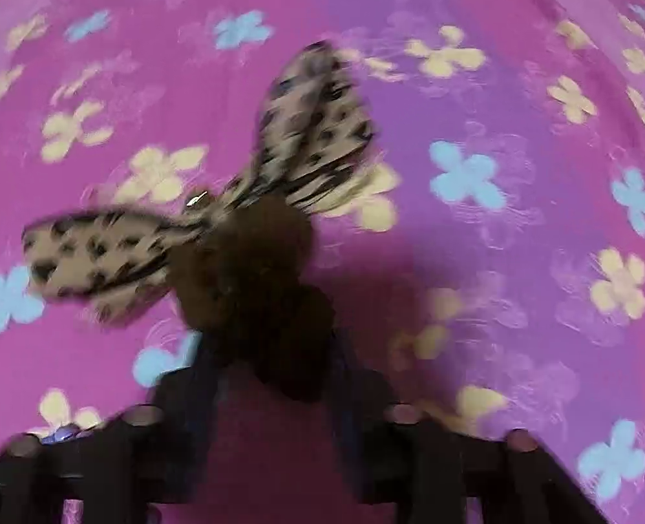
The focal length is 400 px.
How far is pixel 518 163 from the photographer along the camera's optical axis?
0.582 ft

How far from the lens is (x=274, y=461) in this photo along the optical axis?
0.126m

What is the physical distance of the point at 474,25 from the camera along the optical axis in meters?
0.222

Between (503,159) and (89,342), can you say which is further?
(503,159)

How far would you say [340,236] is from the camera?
160mm

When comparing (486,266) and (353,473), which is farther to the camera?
(486,266)

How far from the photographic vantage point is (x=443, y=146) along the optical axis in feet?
0.588

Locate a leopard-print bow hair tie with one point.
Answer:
(259,246)

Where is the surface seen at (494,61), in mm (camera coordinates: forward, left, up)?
(207, -110, 120)

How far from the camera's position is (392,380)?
0.455 ft

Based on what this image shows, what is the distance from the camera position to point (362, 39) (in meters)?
0.210

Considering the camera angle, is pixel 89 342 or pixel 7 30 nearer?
pixel 89 342

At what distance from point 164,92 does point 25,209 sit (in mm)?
99

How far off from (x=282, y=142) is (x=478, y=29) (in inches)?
7.29

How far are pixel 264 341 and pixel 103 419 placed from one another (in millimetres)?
76

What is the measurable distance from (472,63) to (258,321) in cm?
19.5

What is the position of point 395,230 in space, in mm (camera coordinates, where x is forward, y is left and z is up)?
(161, -30, 12)

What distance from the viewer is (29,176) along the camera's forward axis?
0.169 m
